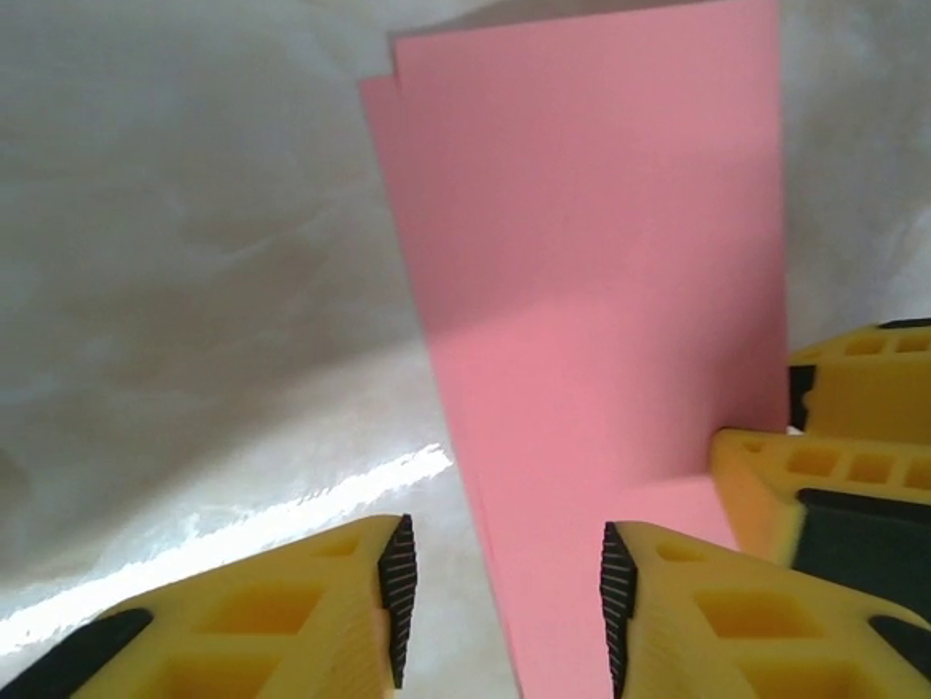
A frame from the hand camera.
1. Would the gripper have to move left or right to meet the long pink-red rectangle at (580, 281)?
Easy: right.
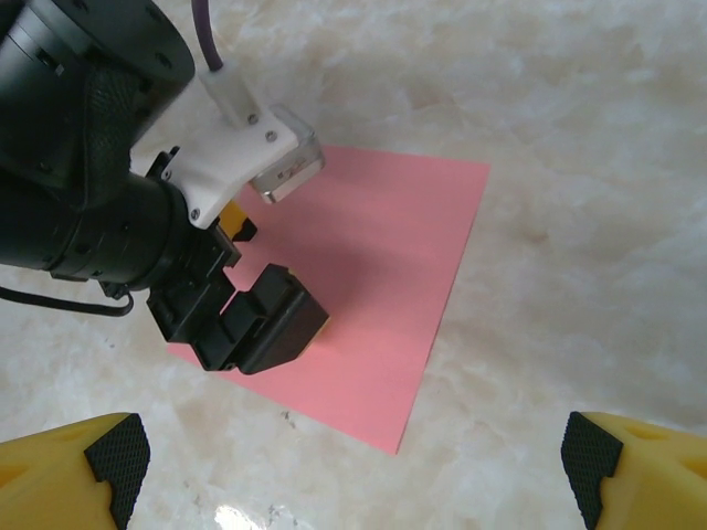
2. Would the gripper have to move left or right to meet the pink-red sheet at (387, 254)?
Easy: right.
